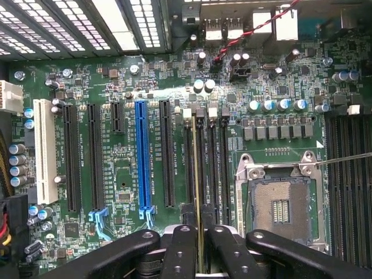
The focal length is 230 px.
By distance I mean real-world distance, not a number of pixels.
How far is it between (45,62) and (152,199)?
152 millimetres

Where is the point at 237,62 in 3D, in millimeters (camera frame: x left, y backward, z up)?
(-44, -192, 68)

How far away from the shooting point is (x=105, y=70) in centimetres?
19.9

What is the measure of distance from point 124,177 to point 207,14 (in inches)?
5.87

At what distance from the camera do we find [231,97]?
200 millimetres

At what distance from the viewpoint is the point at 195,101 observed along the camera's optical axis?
20.0 cm

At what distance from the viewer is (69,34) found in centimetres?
16.0

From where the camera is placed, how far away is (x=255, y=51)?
0.202m

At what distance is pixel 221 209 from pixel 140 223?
0.235ft

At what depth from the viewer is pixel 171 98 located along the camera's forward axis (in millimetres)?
200

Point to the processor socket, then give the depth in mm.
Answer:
(279,203), 198 mm

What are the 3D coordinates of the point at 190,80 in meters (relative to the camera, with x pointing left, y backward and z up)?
(-0.004, -0.201, 0.054)

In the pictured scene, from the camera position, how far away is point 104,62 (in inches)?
7.88

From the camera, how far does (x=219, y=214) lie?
0.197 metres

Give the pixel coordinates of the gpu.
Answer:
[195,174]

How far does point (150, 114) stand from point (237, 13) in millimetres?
107
